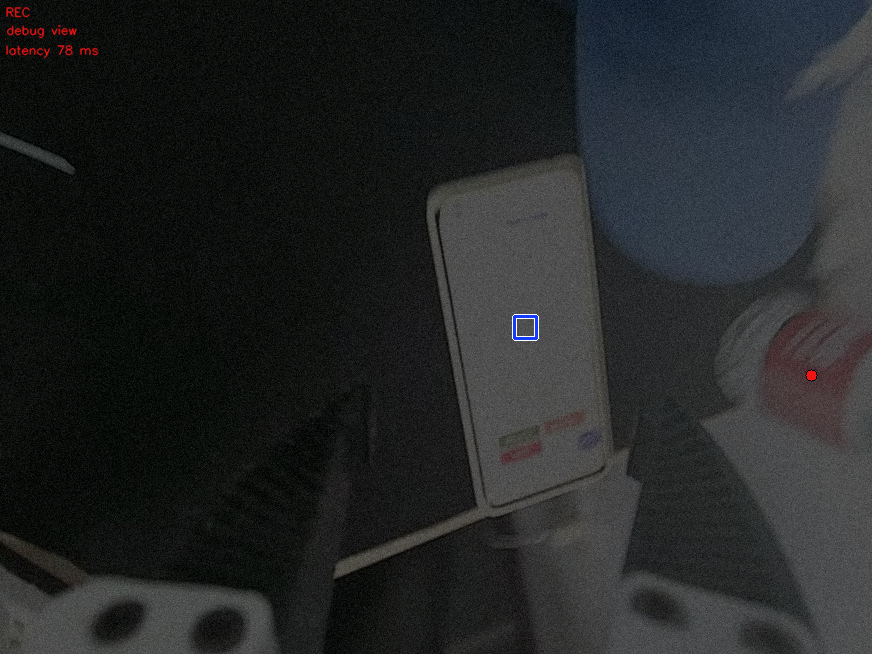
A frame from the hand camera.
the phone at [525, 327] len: 17.3 centimetres.
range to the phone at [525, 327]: 30.5 centimetres.
